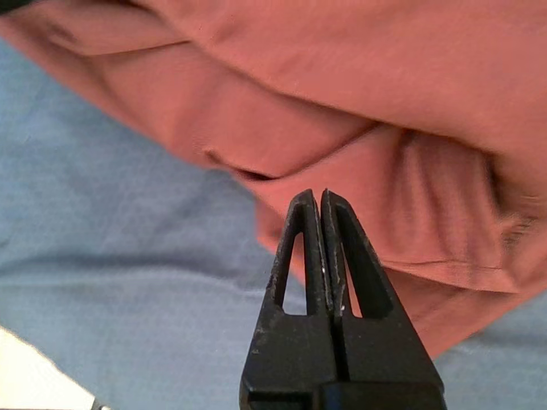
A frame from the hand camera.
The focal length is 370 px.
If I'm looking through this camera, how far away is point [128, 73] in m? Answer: The depth of point [128, 73] is 0.184 m.
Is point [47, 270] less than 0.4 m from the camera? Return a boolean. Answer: True
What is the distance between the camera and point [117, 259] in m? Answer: The distance from the camera to point [117, 259] is 0.224 m.
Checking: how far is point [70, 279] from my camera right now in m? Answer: The distance between the lens and point [70, 279] is 0.229 m.
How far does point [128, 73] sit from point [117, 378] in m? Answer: In the real scene, point [117, 378] and point [128, 73] are separated by 0.191 m, point to point.
